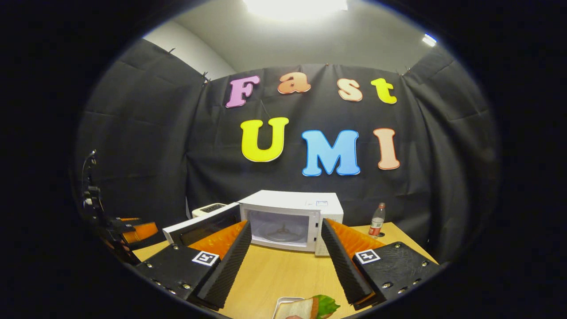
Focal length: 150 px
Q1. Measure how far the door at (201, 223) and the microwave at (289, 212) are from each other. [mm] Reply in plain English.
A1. My estimate is 296 mm.

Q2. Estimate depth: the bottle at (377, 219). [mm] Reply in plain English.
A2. The depth is 498 mm.

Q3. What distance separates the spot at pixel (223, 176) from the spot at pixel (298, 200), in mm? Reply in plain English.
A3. About 579 mm, straight-line.

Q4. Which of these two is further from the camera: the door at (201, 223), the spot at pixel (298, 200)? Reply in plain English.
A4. My answer is the spot at pixel (298, 200).

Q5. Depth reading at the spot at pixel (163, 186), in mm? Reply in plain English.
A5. Approximately 831 mm.

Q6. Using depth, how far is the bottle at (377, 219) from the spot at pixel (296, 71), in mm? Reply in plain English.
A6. It's about 1223 mm.

